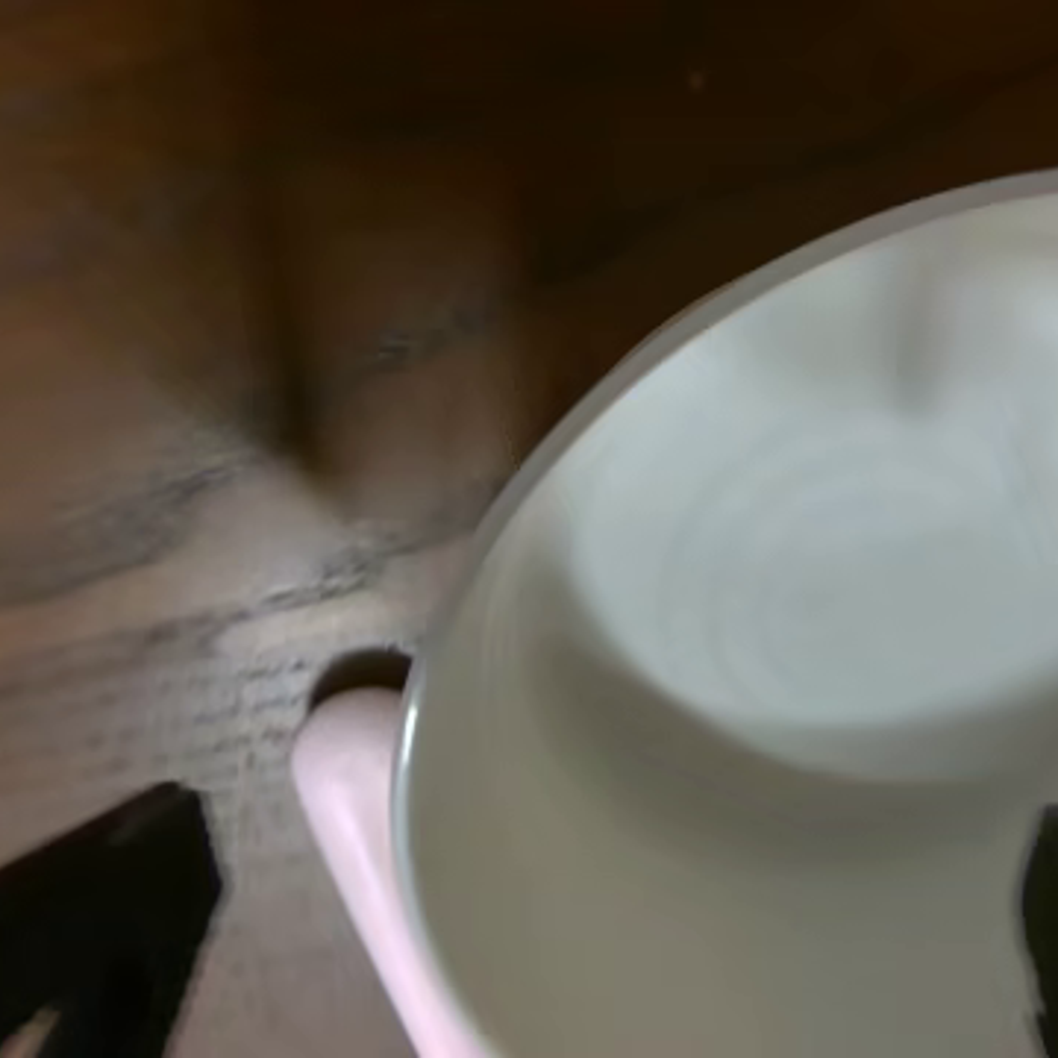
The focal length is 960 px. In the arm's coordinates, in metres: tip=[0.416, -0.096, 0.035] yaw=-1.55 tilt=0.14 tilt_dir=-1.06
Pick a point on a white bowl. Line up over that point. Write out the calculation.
White bowl: at (1041, 515)
Going straight down, the gripper lands at: (569, 668)
Gap right in the image ≈ 0.066 m
Gap up in the image ≈ 0.020 m
Image right, in the arm's axes = (cos(yaw), sin(yaw)) = (cos(-1.55), sin(-1.55)) = (0.021, -1.000)
Image up, in the arm's axes = (-sin(yaw), cos(yaw)) = (1.000, 0.021)
Move = gap right · image right + gap up · image up = 0.066 · (0.021, -1.000) + 0.020 · (1.000, 0.021) = (0.021, -0.066) m
Goal = tip + move = (0.416, -0.096) + (0.021, -0.066) = (0.437, -0.162) m
Distance to move = √(0.021² + (-0.066)²) = 0.069 m
Already lined up (within 0.02 m)? 0.069 ≥ 0.02, so no
